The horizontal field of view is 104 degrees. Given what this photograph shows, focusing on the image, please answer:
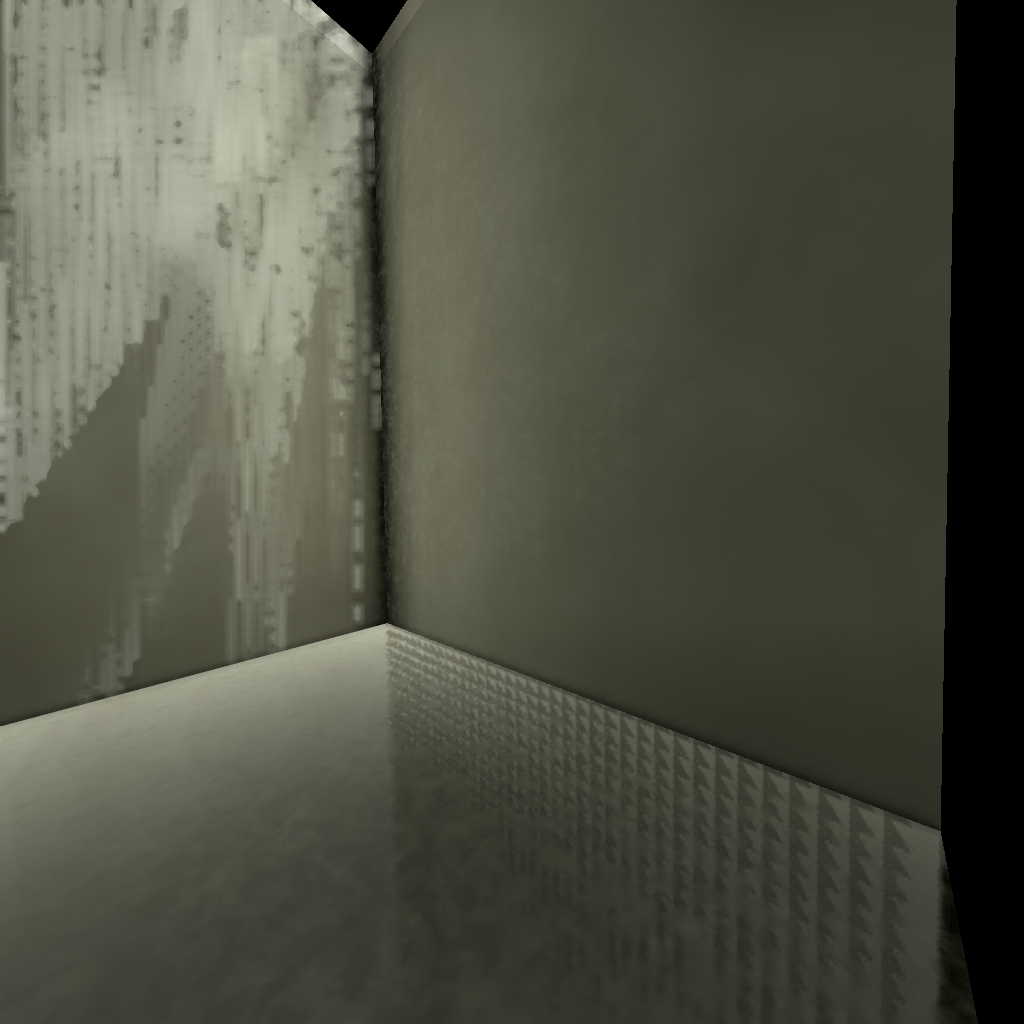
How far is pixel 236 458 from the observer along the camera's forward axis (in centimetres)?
154.1

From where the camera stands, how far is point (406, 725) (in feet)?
3.613

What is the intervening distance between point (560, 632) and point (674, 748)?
44.0 centimetres

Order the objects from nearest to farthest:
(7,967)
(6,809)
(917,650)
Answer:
(7,967) → (917,650) → (6,809)

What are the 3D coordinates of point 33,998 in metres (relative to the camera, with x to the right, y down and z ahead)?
(-0.606, 0.616, 0.503)

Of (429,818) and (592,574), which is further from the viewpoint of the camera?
(592,574)

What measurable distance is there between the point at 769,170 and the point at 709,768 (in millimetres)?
1339

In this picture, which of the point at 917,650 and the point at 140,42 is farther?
the point at 140,42

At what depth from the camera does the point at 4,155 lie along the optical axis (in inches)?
44.29

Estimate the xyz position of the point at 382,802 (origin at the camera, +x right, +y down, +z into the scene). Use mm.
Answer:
(-268, 600, 821)

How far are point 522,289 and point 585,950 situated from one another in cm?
158.1

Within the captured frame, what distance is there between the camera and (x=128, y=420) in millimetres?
1317

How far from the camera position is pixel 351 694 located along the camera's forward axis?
1.284 meters

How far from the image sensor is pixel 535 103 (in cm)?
128.7

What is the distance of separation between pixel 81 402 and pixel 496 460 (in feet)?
4.307

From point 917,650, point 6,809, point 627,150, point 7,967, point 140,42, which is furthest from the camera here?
point 140,42

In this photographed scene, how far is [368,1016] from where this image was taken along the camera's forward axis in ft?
1.576

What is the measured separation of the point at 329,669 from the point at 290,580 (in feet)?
1.466

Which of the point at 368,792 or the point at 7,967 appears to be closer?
the point at 7,967

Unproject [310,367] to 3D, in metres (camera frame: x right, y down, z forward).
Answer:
(-0.882, -0.632, 1.739)

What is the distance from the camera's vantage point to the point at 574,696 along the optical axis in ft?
4.092

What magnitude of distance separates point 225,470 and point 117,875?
122.2 centimetres

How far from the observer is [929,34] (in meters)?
0.704
